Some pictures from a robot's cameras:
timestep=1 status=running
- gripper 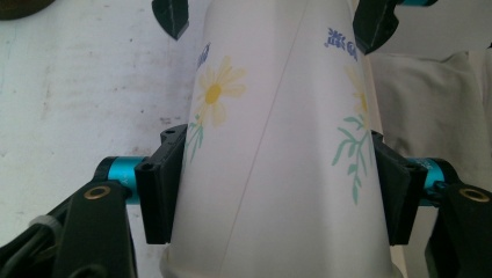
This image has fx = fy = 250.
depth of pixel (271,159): 67 mm
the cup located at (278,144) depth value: 67 mm
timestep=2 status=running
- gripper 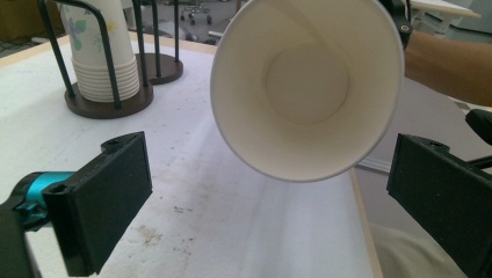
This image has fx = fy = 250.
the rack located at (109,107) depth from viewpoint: 307 mm
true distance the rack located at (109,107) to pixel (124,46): 75 mm
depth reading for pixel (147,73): 392 mm
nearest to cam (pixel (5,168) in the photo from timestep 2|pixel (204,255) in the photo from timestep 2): Pixel (204,255) in the photo from timestep 2
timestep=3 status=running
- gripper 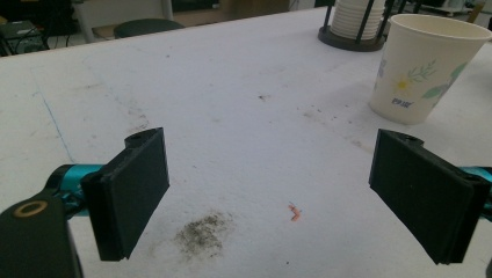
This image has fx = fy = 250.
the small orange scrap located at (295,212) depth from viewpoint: 153 mm
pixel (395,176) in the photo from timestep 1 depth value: 76 mm
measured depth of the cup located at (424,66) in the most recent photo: 200 mm
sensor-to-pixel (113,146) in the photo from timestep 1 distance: 194 mm
